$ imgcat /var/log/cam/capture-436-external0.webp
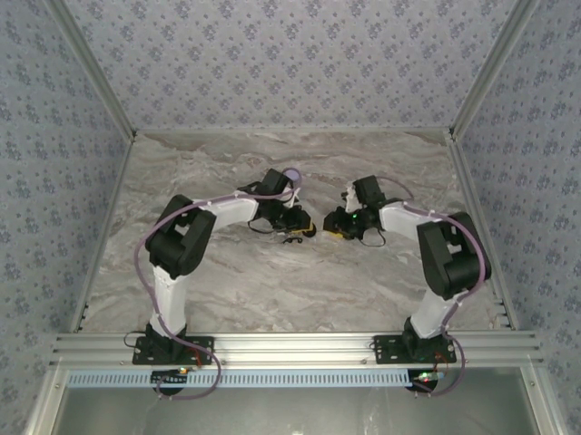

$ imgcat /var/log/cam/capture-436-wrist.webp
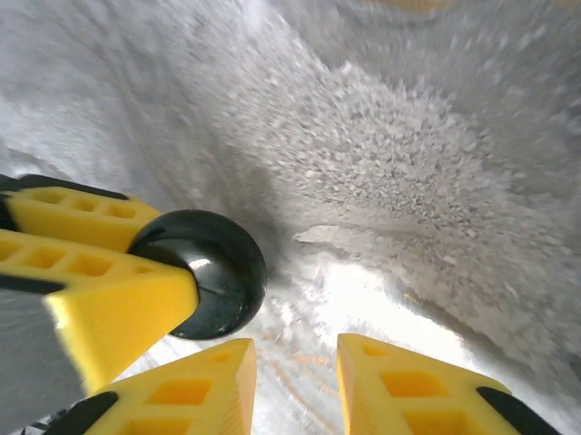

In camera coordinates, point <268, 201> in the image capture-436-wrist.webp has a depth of 129 mm.
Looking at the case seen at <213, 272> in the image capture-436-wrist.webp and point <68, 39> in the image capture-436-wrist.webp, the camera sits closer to the case seen at <213, 272> in the image capture-436-wrist.webp.
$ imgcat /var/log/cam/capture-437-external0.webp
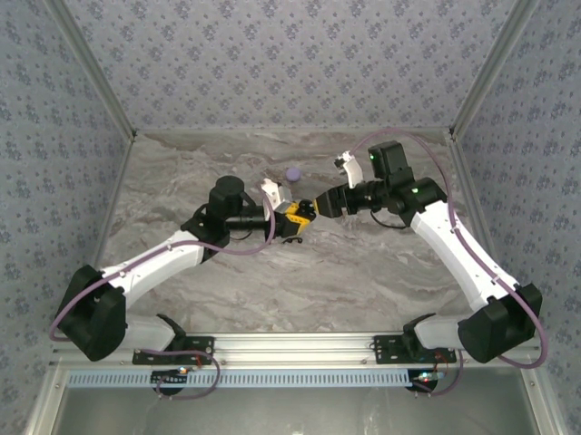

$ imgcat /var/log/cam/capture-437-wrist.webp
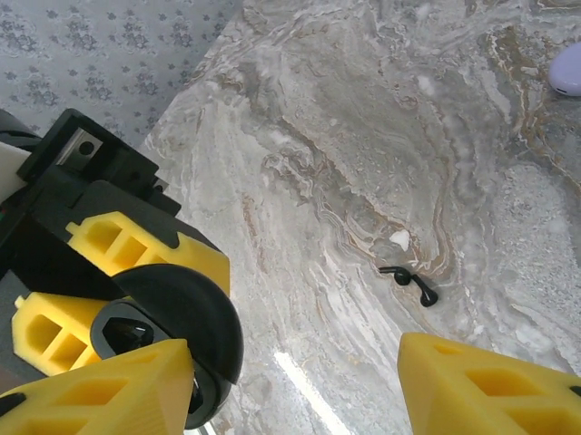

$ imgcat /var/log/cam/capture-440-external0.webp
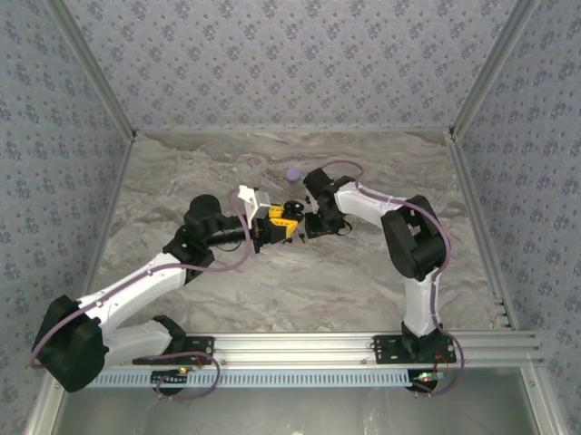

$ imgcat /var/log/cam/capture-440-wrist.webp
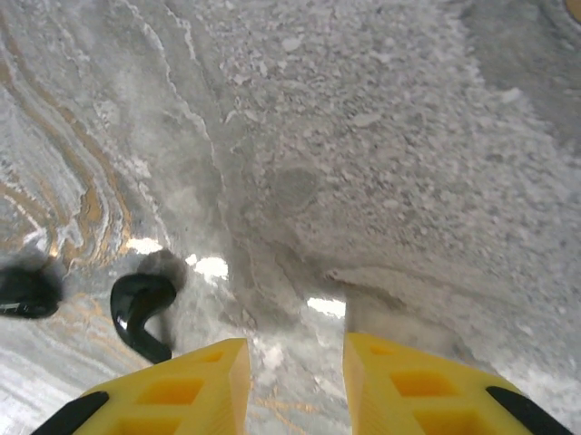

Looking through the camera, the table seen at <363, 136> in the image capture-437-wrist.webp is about 417 mm away.
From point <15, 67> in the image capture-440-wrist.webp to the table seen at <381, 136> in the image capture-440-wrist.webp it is 92 mm.
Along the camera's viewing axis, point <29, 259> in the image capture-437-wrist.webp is 134 mm out.
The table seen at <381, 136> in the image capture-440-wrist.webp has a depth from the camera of 80 mm.
